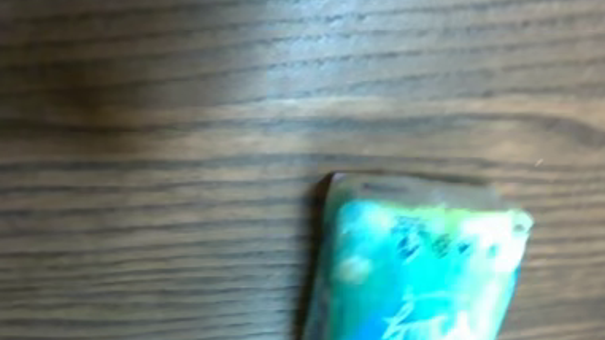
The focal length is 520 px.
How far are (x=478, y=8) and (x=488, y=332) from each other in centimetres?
8.7

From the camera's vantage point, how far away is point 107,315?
147mm

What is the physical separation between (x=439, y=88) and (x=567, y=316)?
0.100 meters

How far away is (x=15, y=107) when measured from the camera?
5.10 inches

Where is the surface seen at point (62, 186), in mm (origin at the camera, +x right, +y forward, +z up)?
(-58, 136, -5)

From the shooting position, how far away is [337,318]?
12.8 centimetres

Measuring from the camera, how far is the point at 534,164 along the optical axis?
0.153m

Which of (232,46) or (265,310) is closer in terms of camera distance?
(232,46)

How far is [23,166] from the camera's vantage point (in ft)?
0.436

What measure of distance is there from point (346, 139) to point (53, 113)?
2.82 inches

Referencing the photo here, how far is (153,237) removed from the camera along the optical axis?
14.2 cm

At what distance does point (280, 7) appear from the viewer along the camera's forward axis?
13.1 centimetres

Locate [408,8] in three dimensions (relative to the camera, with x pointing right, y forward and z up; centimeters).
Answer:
(2.8, 13.5, 4.2)

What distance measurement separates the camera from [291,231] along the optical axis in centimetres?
14.8

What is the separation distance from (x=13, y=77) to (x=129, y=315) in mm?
67

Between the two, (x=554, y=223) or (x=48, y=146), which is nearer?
(x=48, y=146)

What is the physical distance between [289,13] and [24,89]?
2.51 inches

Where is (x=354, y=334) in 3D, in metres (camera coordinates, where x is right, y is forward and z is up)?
(0.013, 0.127, -0.042)

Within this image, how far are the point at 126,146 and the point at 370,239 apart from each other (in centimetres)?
6.5

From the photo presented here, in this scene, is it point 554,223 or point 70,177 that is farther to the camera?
point 554,223

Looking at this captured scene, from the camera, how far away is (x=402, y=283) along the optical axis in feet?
0.407
